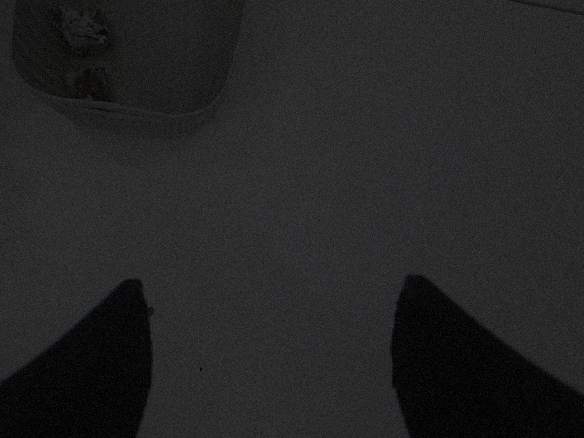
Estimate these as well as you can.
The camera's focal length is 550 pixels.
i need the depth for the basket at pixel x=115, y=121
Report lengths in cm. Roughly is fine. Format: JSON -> {"value_cm": 40}
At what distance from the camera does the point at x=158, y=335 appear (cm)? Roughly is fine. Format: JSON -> {"value_cm": 44}
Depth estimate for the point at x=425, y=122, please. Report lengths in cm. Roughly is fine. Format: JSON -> {"value_cm": 50}
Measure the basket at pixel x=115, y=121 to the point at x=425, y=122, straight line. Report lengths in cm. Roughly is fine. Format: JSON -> {"value_cm": 27}
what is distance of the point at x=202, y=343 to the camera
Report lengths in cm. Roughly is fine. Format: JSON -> {"value_cm": 44}
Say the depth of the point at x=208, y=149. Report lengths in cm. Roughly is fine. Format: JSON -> {"value_cm": 47}
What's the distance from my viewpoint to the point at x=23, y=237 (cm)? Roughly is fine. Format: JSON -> {"value_cm": 43}
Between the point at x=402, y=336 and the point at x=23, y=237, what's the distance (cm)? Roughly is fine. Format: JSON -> {"value_cm": 39}
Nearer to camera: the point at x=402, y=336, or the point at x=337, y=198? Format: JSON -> {"value": "point at x=402, y=336"}
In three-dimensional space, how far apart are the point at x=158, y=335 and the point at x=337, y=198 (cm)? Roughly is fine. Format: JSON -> {"value_cm": 18}
